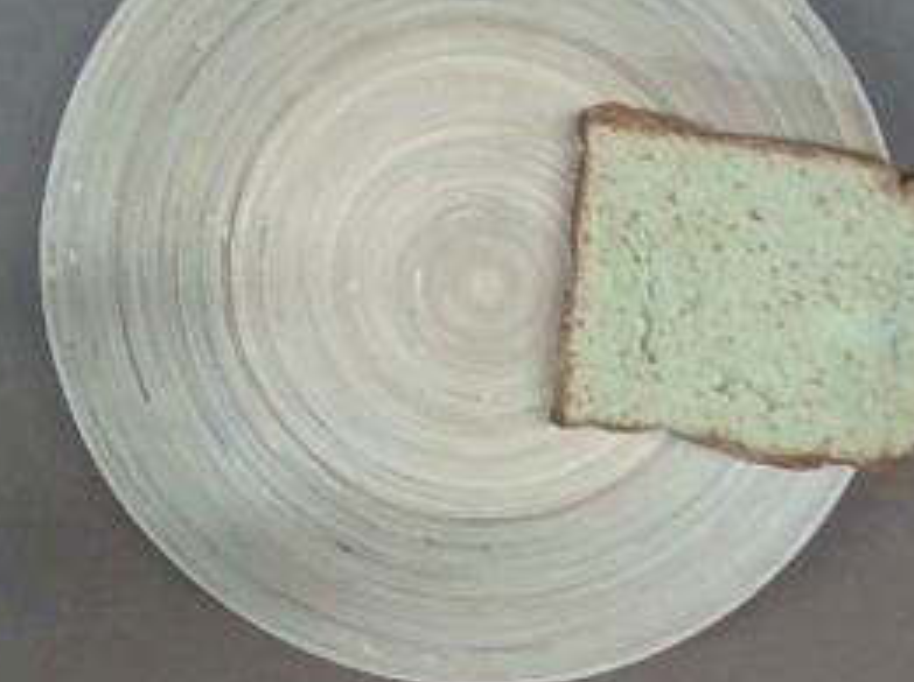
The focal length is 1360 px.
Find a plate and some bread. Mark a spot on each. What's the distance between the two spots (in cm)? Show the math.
Plate: pixel (316, 152), depth ≈ 49.0 cm
Bread: pixel (775, 295), depth ≈ 46.5 cm
Difference in the image plane ≈ 17.1 cm
Depth difference = 49.0 − 46.5 = 2.5 cm
Distance = √(difference in the image plane² + depth difference²) = √(17.1² + 2.5²) = 17.3 cm
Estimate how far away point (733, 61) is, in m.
0.467
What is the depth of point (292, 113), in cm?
48.3
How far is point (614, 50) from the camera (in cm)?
47.3
